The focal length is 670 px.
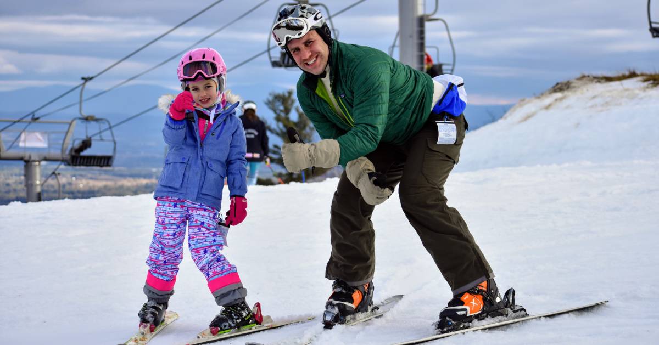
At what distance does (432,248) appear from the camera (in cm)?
350

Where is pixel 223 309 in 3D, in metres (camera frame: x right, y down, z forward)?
(-0.59, 0.77, 3.73)

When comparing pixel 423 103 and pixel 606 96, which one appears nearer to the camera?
pixel 423 103

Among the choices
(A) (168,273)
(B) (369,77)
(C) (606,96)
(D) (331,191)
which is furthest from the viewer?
(C) (606,96)

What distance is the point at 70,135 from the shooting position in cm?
3084

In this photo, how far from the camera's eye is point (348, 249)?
12.6ft

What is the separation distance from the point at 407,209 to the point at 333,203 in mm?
553

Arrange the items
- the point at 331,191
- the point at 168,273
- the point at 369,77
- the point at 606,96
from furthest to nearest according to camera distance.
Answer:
the point at 606,96
the point at 331,191
the point at 168,273
the point at 369,77

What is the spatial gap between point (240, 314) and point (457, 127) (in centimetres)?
160

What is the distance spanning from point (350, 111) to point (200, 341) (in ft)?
4.71

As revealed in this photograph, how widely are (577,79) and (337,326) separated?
2279 centimetres

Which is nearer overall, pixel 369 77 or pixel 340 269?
pixel 369 77

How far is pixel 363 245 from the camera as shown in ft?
12.6

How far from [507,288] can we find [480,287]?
1.07 meters

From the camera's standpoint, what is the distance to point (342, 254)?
3854 mm

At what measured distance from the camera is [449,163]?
11.9 feet

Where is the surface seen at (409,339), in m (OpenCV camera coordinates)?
(0.41, 0.85, 3.40)

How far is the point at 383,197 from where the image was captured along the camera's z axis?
3516 millimetres

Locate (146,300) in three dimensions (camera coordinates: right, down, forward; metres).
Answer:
(-1.33, 0.93, 4.85)

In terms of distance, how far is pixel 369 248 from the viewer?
3869mm

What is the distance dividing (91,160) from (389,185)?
2902 cm

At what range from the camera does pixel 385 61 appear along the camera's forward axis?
3328 millimetres
